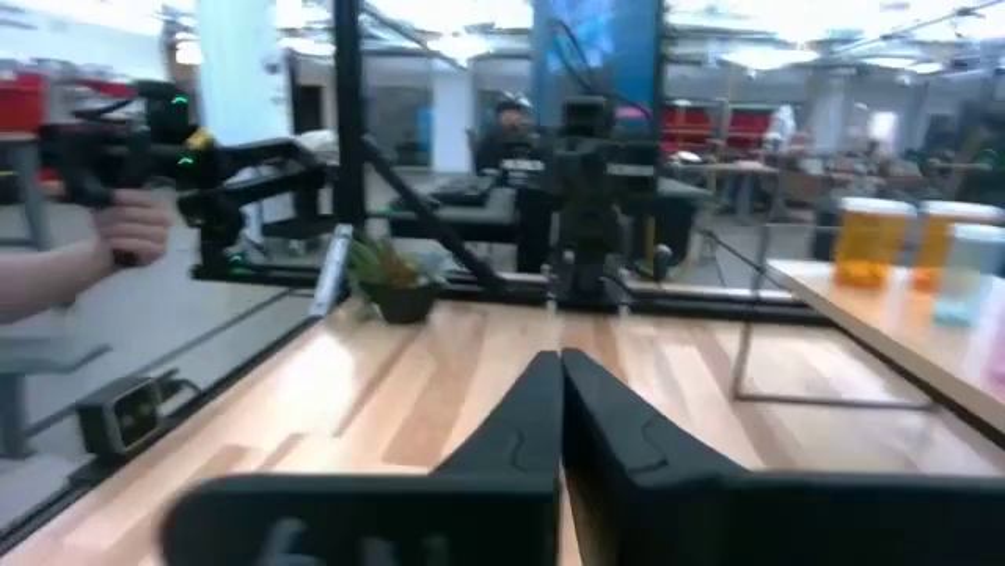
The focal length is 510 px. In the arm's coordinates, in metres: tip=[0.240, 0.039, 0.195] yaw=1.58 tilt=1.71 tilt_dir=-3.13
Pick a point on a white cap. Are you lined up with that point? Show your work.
White cap: pixel (908, 209)
Where the gripper would land if lowered straight down: below the picture
Gap right in the picture ≈ 0.317 m
Gap up in the picture ≈ 0.318 m
Picture right, in the arm's axes = (cos(yaw), sin(yaw)) = (cos(1.58), sin(1.58)) = (-0.009, 1.000)
Picture up, in the arm's axes = (-sin(yaw), cos(yaw)) = (-1.000, -0.009)
Move = gap right × picture right + gap up × picture up = 0.317 × (-0.009, 1.000) + 0.318 × (-1.000, -0.009) = (-0.321, 0.314) m
Target = tip + move = (0.240, 0.039) + (-0.321, 0.314) = (-0.081, 0.353) m
Length of the move = √((-0.321)² + 0.314²) = 0.449 m
Lined up (within 0.02 m)? 0.449 ≥ 0.02, so no
